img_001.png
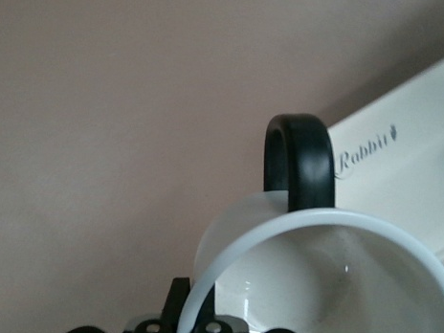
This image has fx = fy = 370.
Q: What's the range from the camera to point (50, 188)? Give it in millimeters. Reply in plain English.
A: Maybe 427 millimetres.
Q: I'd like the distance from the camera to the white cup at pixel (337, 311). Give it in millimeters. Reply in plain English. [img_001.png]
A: I'd estimate 205 millimetres.
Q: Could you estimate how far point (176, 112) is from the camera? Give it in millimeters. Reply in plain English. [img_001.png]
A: 418 millimetres.
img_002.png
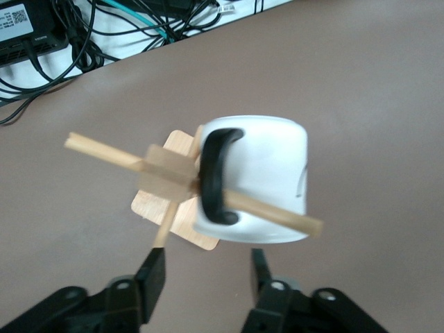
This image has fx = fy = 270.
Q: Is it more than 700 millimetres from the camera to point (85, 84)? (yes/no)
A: no
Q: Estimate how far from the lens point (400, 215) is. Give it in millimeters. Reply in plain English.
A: About 498 millimetres.
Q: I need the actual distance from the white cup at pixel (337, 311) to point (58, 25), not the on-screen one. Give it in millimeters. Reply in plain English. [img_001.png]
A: approx 389 millimetres
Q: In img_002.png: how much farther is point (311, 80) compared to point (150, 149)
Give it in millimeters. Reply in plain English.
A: About 368 millimetres.
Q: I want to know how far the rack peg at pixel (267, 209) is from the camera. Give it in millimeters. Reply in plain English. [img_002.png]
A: The depth is 155 millimetres.
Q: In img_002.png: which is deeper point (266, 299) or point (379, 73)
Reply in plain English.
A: Point (379, 73) is further.
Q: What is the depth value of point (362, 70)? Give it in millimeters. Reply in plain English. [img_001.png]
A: Somewhere near 416 millimetres.
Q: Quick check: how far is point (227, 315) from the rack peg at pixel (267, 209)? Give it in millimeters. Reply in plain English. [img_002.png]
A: roughly 381 millimetres
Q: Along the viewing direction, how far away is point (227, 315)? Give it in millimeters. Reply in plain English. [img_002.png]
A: It's 460 millimetres away.
